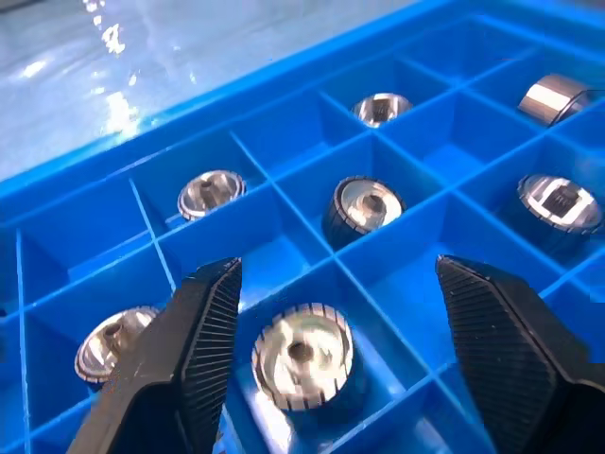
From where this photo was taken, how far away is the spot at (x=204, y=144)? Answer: Approximately 18.6 centimeters
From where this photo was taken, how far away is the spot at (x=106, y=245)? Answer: Approximately 18.9 centimeters
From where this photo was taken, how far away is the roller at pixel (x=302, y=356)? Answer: Approximately 12.9 centimeters
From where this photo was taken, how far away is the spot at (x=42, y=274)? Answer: Approximately 16.4 centimeters
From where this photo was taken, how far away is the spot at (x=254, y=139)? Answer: Approximately 19.8 centimeters
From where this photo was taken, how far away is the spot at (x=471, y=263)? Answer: Approximately 9.1 centimeters
